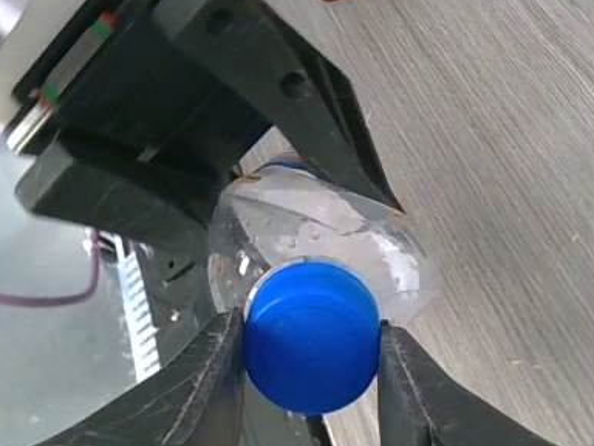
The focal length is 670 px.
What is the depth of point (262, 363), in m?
0.138
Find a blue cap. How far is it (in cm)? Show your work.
Location: (313, 310)
Edge pixels: (312, 262), (312, 414)
Size in pixels = 414 − 262 = 152 px
Actual size ≈ 3.2 cm
Depth = focal length × actual size / size in pixels = 670 × 3.2 / 152 = 14.1 cm
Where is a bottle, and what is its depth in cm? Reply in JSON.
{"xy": [322, 267], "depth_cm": 14.2}
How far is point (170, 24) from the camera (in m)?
0.169
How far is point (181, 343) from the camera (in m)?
0.480
